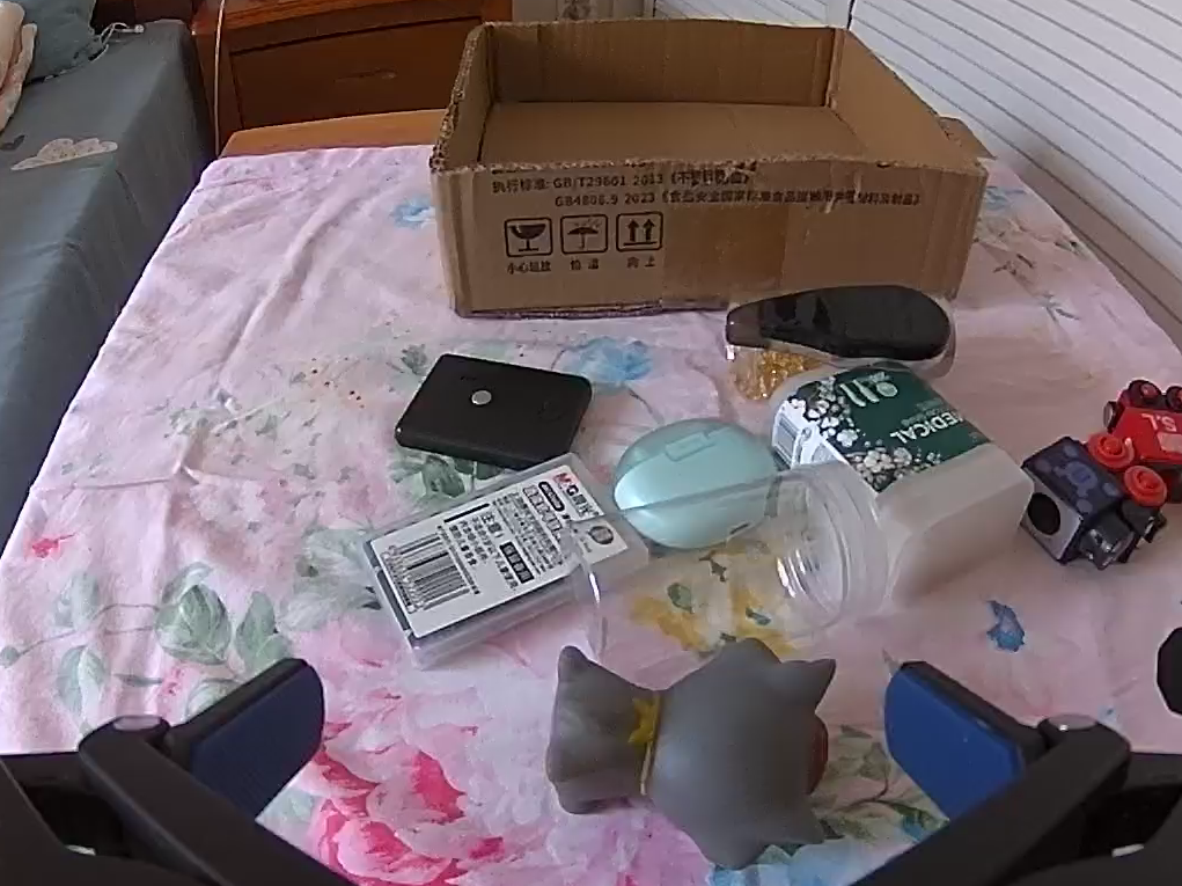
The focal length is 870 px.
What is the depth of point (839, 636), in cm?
27.4
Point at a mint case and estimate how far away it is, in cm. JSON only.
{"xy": [692, 487], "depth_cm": 29.3}
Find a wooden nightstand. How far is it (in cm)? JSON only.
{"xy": [362, 23], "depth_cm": 108.3}
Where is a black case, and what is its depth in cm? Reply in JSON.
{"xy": [496, 411], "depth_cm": 33.6}
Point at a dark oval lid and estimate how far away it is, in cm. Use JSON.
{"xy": [837, 324], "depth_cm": 30.5}
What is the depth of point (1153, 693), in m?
0.250
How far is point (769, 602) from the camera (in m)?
0.284
